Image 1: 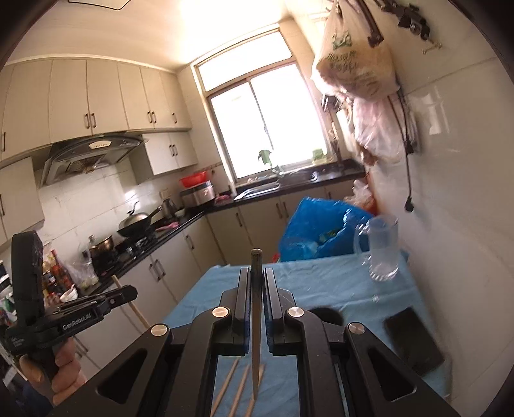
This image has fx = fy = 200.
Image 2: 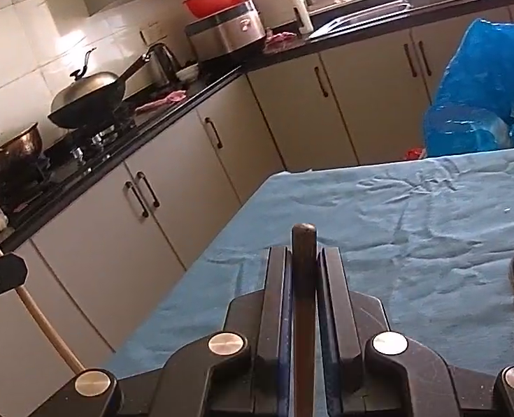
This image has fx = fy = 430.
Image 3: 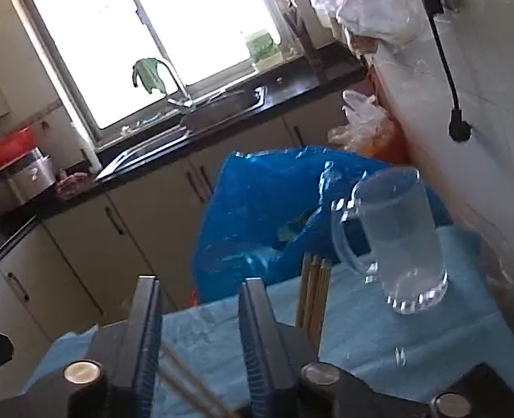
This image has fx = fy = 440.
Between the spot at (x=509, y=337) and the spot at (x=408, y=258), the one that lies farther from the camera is the spot at (x=408, y=258).
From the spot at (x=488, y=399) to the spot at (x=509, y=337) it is eight centimetres.
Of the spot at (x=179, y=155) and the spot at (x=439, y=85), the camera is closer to the spot at (x=439, y=85).
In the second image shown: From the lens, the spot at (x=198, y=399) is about seven centimetres away.
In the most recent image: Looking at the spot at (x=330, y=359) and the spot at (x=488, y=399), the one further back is the spot at (x=330, y=359).
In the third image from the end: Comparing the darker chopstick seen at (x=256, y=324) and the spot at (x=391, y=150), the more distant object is the spot at (x=391, y=150).
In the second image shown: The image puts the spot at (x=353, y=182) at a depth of sixty-five centimetres.
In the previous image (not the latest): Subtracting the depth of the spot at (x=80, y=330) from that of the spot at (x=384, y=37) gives thirty centimetres.
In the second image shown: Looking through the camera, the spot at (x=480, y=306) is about thirty-five centimetres away.
